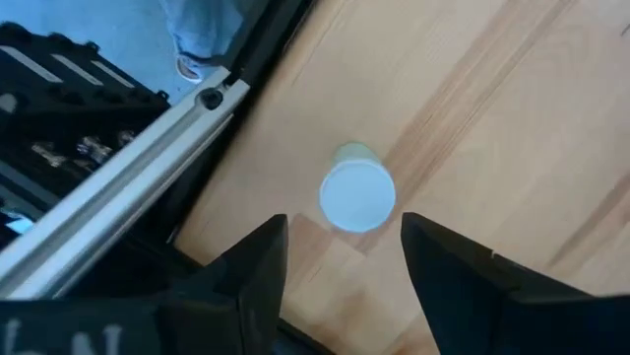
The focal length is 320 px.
Question: Along the line the hand is pointing, how far ahead of the fingertips does the black frame rail lie? A rough figure will do.
Answer: 8 cm

Question: How much up-down offset separates the white cap from the TCP's approach line in the tool frame? A rough figure will do.
Answer: up by 1 cm

Question: Within 3 cm, is the end effector aimed at the black frame rail? True or false?
Answer: false

